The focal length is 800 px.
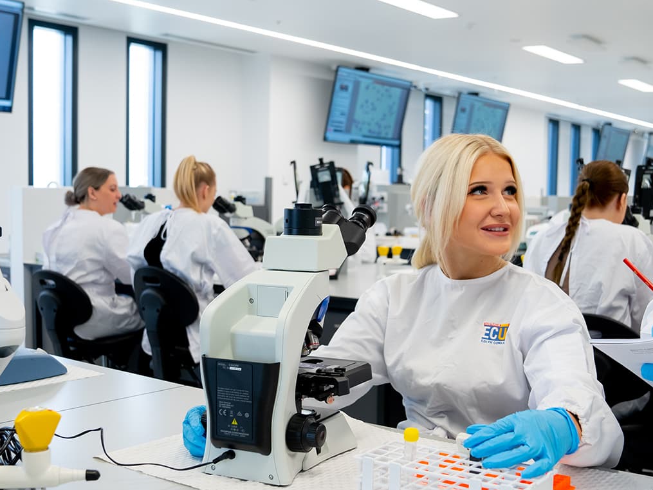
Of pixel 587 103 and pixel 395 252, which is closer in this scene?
pixel 395 252

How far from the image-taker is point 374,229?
19.5ft

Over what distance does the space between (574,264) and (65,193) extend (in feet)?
10.5

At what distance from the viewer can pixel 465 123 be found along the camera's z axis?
36.0 feet

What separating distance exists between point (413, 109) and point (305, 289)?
9.81m

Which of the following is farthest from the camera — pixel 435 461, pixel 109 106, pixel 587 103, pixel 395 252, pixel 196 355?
pixel 587 103

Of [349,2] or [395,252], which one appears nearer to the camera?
[395,252]

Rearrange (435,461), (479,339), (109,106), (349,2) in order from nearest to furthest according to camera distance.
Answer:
(435,461) → (479,339) → (349,2) → (109,106)

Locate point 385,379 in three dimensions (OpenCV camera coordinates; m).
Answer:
(0.13, 0.29, 1.70)

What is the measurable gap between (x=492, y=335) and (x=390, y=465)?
1.70 ft

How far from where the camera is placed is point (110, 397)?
71.7 inches

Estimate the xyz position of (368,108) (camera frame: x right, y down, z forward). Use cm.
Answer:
(50, -160, 946)

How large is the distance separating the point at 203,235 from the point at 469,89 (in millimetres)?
7619

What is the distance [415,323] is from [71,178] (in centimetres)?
649

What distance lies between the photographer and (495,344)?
1.54 m

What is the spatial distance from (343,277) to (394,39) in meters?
4.16

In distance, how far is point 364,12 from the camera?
6.69 meters

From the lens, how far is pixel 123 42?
789 cm

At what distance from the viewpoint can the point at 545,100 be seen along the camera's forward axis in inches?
448

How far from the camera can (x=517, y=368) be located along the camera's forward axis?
1.52 m

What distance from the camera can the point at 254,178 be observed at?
29.0 feet

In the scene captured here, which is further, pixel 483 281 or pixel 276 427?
pixel 483 281

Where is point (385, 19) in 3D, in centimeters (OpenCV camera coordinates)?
(52, -193, 692)
